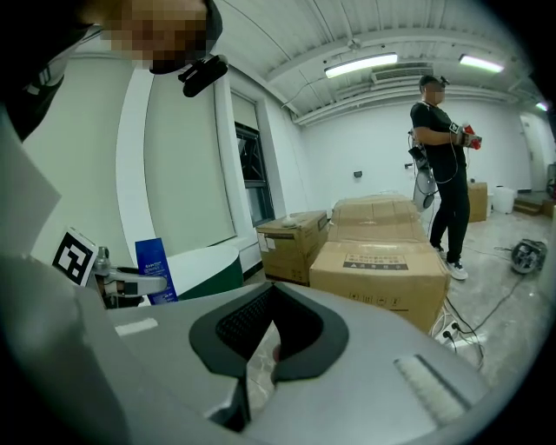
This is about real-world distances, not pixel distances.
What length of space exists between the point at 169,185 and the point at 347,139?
3122 millimetres

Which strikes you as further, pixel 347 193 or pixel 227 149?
pixel 347 193

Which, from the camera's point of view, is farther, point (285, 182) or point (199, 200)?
point (285, 182)

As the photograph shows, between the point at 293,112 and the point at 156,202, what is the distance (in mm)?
3090

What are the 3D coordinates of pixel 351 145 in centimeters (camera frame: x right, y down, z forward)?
(155.4, -154.8, 232.3)

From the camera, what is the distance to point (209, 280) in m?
0.42

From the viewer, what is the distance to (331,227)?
2.545ft

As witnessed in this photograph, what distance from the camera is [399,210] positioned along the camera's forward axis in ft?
1.91

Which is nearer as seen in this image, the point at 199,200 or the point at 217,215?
the point at 199,200

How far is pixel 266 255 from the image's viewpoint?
114.2cm

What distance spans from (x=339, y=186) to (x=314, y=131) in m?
1.40

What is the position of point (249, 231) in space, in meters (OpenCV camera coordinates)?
(-0.286, 0.127, 1.352)

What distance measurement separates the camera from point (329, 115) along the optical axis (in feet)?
7.61

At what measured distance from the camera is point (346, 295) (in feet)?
1.40

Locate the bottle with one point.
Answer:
(152,270)

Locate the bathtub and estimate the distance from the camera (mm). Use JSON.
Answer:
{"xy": [204, 256], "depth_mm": 724}

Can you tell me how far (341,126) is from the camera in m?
2.32

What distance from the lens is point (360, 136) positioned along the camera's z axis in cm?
218.2

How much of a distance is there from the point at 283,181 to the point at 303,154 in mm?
1218
